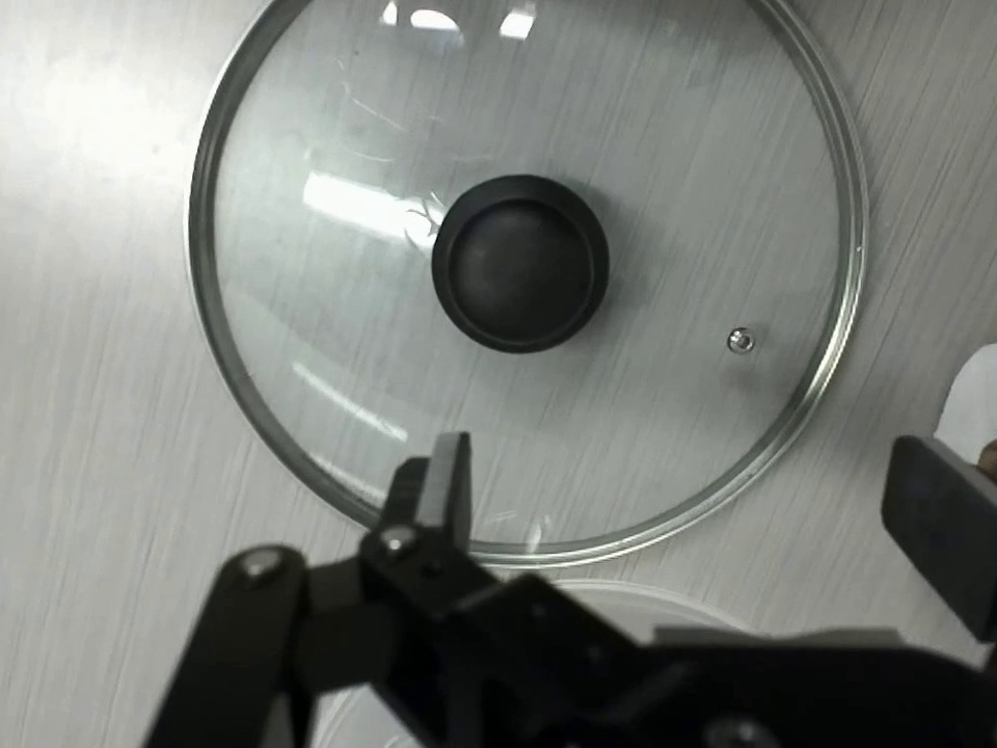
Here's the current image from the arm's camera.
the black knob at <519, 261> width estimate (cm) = 5.8
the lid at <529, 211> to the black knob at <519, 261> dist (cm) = 1.6
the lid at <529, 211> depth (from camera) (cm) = 24.2
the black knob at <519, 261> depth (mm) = 243
